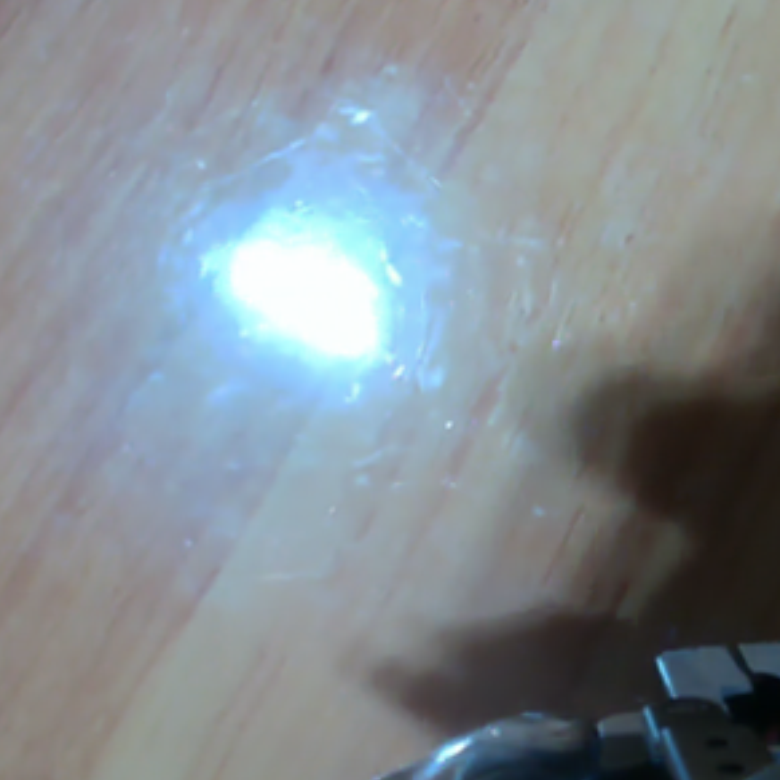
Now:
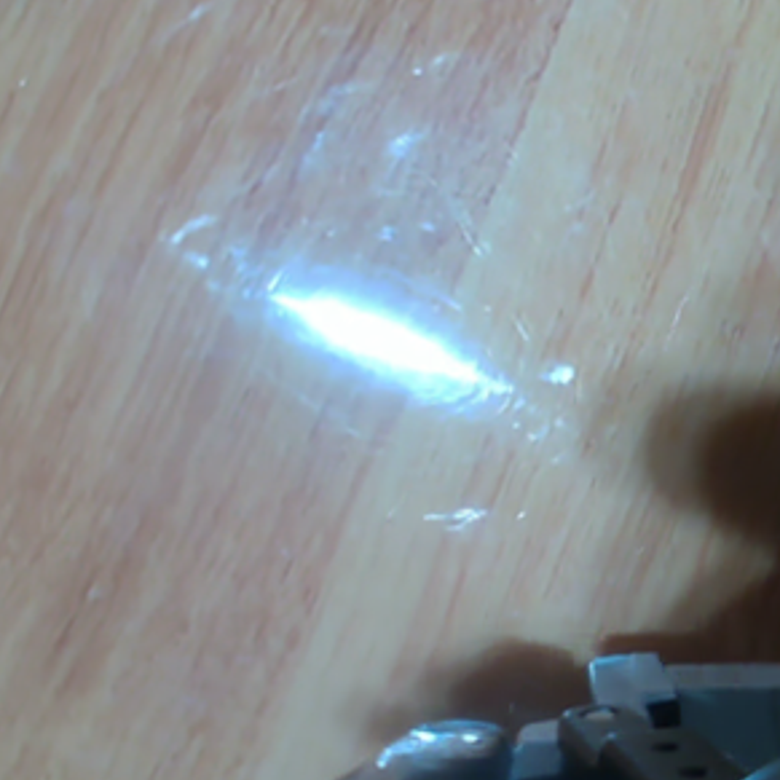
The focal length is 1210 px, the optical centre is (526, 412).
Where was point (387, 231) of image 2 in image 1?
[199, 464]
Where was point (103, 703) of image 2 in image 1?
out of view
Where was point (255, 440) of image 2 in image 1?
[60, 628]
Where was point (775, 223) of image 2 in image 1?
[530, 499]
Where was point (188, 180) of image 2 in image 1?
[31, 400]
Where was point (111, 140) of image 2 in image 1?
out of view
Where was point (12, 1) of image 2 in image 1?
out of view
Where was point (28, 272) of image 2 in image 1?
out of view
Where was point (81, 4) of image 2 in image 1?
out of view
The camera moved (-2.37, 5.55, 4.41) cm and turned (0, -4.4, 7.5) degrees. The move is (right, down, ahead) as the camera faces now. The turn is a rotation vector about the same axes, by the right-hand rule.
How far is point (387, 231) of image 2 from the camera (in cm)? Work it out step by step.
Same point in image 1: (199, 464)
Lens distortion: small
With the camera's turn undone = (199, 464) rotated by (0, 4.4, -7.5) degrees = (306, 499)
Disparity in y = 499 − 231 = 268 px
Pixels from centre = 499 − 412 = 87 px
Depth = (focal length × move down − pixels from centre × move ahead) ÷ disparity = (1210 × 5.55 − 87 × 4.41) ÷ 268 = (6715.5 − 383.67) ÷ 268 = 6331.83 ÷ 268 = 23.6 cm
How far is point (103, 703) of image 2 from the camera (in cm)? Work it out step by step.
Same point in image 1: out of view, so can't triangulate
Depth ≈ 24.0 cm
